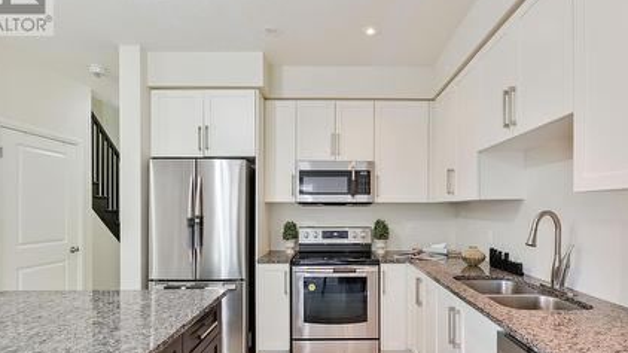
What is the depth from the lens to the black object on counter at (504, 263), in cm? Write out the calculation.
Opposite edges: (489, 256), (522, 267)
Actual size across the line of sight ≈ 24.4 cm
Size in the image = √((522 − 489)² + (267 − 256)²) = 35 px
Focal length ≈ 410 px
Distance = focal length × actual size / size in the image = 410 × 24.4 / 35 = 285.8 cm
